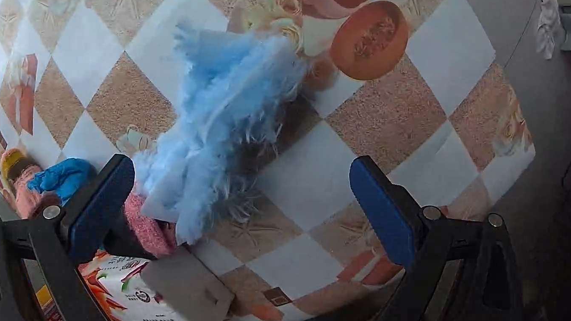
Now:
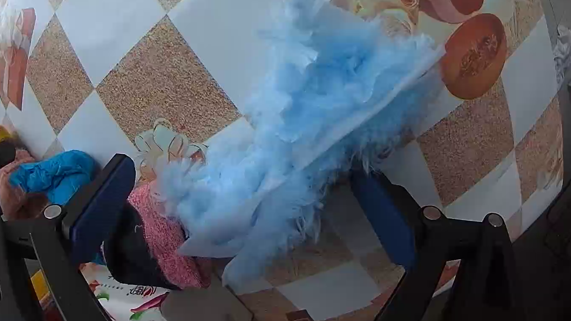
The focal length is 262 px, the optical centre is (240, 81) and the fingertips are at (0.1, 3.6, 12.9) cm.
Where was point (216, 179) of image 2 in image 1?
[163, 160]
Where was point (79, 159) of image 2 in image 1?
[78, 162]
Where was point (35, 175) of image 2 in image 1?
[46, 177]
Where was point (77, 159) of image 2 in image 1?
[76, 162]
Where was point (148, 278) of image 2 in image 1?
[131, 249]
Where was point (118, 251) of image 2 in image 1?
[110, 230]
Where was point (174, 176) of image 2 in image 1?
[138, 162]
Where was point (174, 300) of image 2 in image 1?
[152, 268]
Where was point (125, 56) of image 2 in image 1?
[102, 83]
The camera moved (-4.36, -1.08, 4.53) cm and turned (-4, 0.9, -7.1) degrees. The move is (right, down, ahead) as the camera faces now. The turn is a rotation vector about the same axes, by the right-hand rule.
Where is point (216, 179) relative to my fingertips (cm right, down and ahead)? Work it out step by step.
Same point in image 1: (163, 160)
Lens distortion: too large to triangulate
Estimated depth ≈ 10.1 cm
Right of the camera ≈ -1.0 cm
Down from the camera ≈ 4.0 cm
From the fingertips = (right, down, depth) − fingertips = (-1.0, 4.0, 10.1) − (0.1, 3.6, 12.9) = (-1.1, 0.4, -2.8) cm
Is that point where the fingertips would close? maybe
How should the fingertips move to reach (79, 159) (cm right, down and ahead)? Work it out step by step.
Same point in image 1: (78, 162)
Lens distortion: noticeable, but triangulation still works here
With the camera's turn undone = (78, 162) rotated by (4, -0.9, 7.1) degrees = (67, 123)
Shift in y = 123 − 159 = -36 px
Pixels from centre = 123 − 81 = 42 px
Depth = (focal length × move down − pixels from centre × move ahead) / shift = (262 × (-1.08) − 42 × 4.53) / (-36) = (-282.96 − 190.26) / (-36) = -473.22 / (-36) = 13.1 cm
Right of the camera ≈ -9.7 cm
Down from the camera ≈ 4.7 cm
From the fingertips = (right, down, depth) − fingertips = (-9.7, 4.7, 13.1) − (0.1, 3.6, 12.9) = (-9.8, 1.1, 0.2) cm
Is that point where the fingertips would close? no
